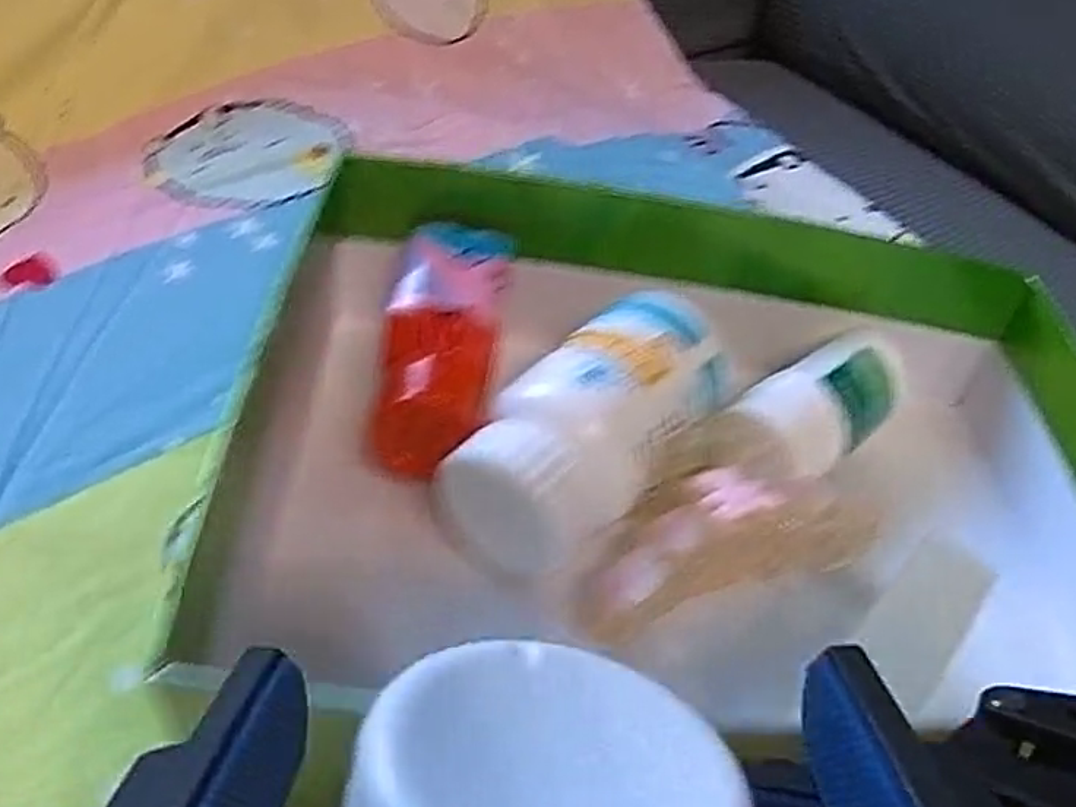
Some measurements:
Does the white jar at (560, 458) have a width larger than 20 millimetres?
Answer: yes
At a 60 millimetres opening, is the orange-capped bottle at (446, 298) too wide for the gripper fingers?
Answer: no
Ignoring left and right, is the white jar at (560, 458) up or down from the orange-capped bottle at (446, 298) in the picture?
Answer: down
